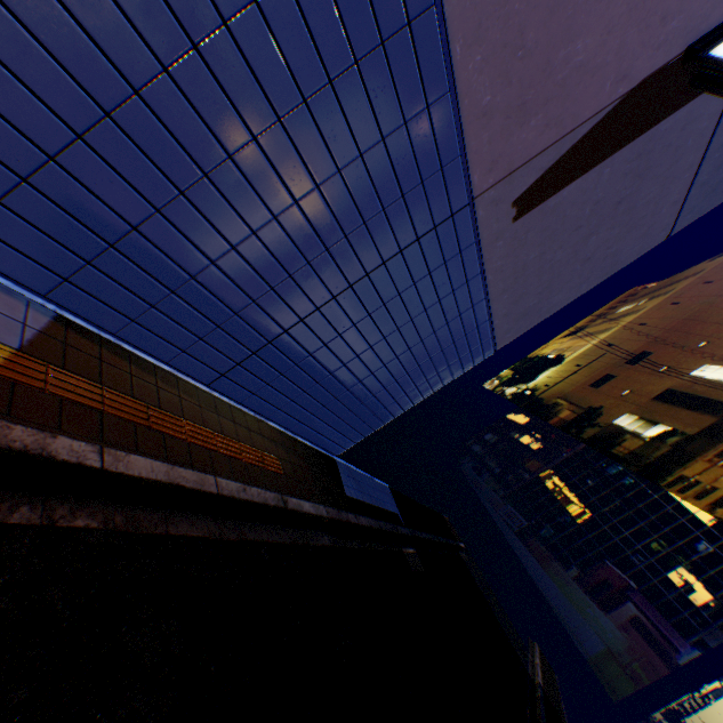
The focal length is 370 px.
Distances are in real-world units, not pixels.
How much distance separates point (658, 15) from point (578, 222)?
2.66 metres

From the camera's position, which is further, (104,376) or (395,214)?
(395,214)

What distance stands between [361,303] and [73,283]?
335cm

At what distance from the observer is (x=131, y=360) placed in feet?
13.6

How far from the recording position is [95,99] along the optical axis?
2.68 meters

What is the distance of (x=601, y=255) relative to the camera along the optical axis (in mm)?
7421

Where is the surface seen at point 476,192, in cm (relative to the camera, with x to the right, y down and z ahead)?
(154, -225, 486)

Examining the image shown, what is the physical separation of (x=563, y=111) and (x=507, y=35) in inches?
55.6

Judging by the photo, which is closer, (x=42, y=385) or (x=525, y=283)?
(x=42, y=385)

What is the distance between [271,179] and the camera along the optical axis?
11.8 ft

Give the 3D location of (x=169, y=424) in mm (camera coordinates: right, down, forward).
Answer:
(-2126, 695, 4056)

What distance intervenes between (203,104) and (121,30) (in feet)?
2.03

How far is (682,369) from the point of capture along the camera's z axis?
1074 inches

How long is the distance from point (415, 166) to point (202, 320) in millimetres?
3085

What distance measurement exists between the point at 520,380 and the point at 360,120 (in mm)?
44710

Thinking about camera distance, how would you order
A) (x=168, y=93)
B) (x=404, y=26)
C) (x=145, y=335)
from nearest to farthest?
(x=168, y=93) < (x=404, y=26) < (x=145, y=335)

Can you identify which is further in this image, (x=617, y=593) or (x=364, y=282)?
(x=617, y=593)

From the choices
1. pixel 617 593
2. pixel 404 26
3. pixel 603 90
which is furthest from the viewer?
pixel 617 593

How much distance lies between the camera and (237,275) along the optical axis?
4.20 metres

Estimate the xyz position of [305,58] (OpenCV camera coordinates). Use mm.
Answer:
(-465, -2519, 3037)

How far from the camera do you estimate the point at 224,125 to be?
123 inches

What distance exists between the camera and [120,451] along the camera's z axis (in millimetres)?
3239

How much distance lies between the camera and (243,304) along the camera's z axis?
4521mm
